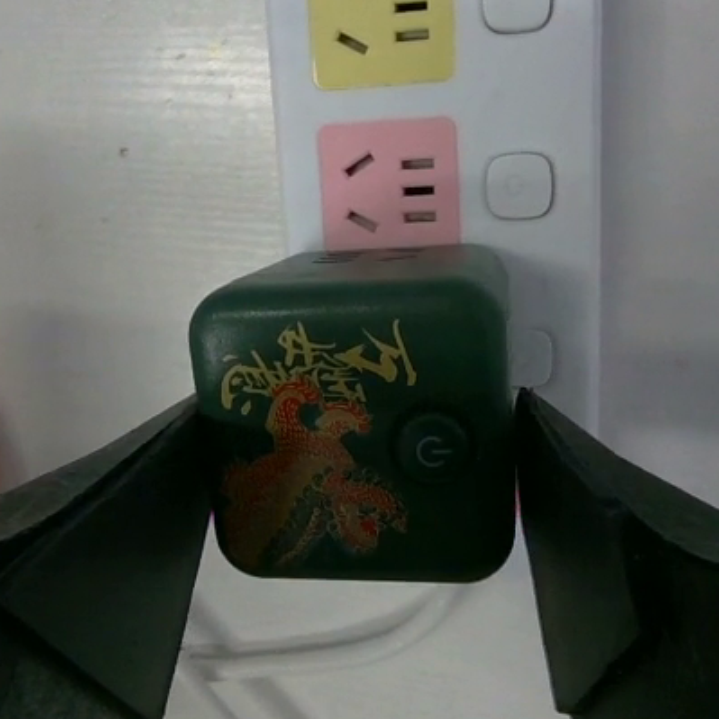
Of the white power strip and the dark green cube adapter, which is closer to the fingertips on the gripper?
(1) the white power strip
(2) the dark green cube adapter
2
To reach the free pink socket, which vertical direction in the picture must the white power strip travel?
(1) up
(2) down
2
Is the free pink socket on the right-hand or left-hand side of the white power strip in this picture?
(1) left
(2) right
1
